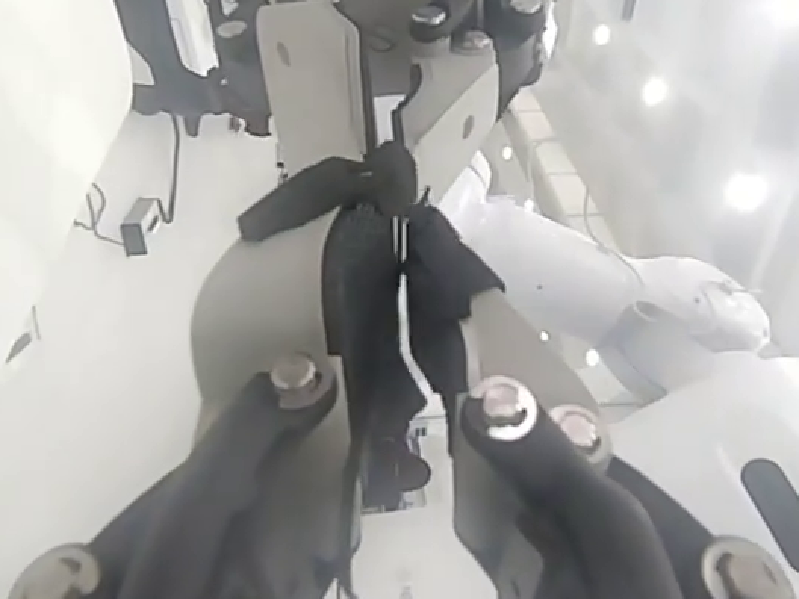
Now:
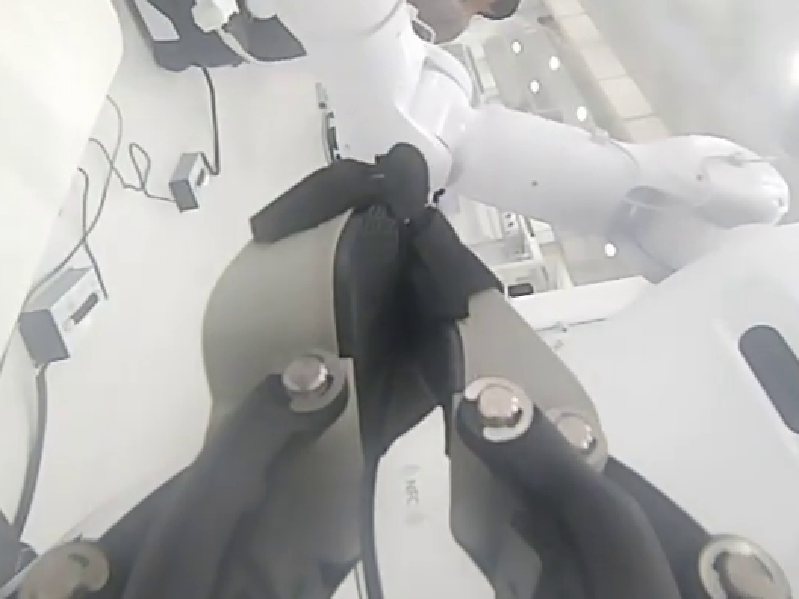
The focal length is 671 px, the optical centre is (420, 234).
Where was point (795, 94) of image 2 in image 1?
[727, 213]
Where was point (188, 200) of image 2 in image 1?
[137, 245]
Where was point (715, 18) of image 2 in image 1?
[659, 133]
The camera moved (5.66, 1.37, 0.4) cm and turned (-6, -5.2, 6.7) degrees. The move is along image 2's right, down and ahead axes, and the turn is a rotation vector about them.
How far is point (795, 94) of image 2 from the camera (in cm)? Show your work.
Match in image 1: (727, 213)
Lens distortion: small
With the camera's turn undone = (727, 213) rotated by (6, 5.2, -6.7) degrees = (799, 98)
Disparity in x = 799 − 795 = 4 px, too small to triangulate
Estimated depth ≈ 431.7 cm
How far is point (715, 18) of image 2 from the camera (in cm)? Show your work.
Match in image 1: (659, 133)
Lens distortion: small
With the camera's turn undone = (659, 133) rotated by (6, 5.2, -6.7) degrees = (718, 22)
Disparity in y = 22 − 18 = 4 px, too small to triangulate
Estimated depth ≈ 483.1 cm
